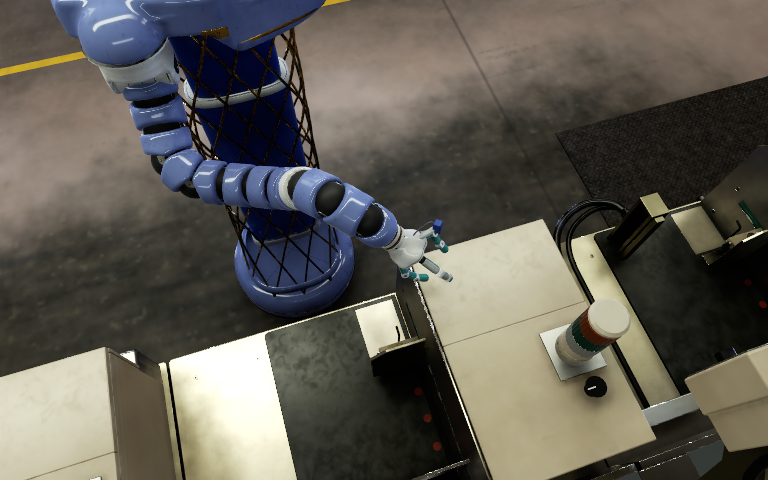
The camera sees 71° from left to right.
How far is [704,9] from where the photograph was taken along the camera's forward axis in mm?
3593

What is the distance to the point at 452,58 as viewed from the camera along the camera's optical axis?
3.380m

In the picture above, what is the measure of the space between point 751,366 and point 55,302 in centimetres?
282.6

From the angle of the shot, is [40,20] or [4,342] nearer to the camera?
[4,342]

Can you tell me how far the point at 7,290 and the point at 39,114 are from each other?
1116 mm

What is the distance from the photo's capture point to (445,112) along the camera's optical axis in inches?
125.47

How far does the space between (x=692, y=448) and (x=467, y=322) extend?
0.673 metres

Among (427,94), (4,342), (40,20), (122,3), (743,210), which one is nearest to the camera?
(122,3)

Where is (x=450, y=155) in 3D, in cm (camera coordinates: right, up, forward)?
(37.7, 47.9, 304.8)

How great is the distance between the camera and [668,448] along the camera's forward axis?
1.422m

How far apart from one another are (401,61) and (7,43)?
2.504 m

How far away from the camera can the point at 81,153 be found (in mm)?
3038

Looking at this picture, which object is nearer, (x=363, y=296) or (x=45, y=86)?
(x=363, y=296)

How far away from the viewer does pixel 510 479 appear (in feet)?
3.784

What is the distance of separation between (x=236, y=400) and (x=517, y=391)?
837mm

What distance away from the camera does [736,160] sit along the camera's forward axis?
3034 mm

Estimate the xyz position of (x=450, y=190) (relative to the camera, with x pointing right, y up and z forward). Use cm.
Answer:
(36.4, 27.1, 294.4)

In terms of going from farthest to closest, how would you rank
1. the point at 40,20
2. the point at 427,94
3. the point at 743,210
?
the point at 40,20, the point at 427,94, the point at 743,210

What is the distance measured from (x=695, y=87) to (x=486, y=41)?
1303 mm

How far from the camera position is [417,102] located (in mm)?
3220

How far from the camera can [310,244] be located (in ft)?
7.818

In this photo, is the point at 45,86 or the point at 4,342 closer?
the point at 4,342

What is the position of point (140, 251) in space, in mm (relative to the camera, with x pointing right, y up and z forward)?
(-1254, -59, 2767)
